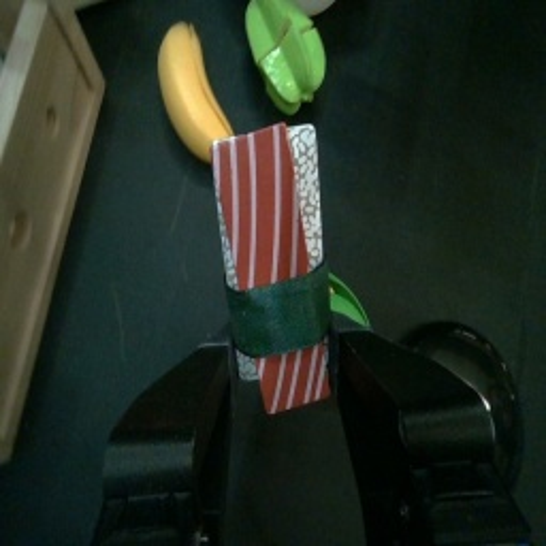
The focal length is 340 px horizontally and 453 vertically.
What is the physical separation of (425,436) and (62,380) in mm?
244

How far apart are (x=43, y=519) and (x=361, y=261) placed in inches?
10.29

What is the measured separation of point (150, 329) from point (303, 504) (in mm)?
145

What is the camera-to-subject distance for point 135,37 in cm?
27.2

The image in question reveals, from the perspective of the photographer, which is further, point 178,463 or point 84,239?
point 84,239

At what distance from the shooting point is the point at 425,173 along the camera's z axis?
0.929 ft

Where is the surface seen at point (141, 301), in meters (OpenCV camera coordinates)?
(-0.097, 0.014, 0.244)

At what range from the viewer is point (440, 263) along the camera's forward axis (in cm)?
27.2

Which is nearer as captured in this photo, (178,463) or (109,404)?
(178,463)

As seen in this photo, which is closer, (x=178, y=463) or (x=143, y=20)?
(x=178, y=463)

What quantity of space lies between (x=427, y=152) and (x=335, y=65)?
9.8cm

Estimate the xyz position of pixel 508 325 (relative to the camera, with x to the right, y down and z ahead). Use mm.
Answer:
(191, 30, 269)

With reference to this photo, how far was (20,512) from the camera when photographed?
0.718ft

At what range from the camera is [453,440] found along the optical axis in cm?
7.2

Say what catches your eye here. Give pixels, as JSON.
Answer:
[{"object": "sushi", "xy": [274, 231]}]

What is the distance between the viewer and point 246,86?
0.901 ft

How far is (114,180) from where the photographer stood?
10.01 inches

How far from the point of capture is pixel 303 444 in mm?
241
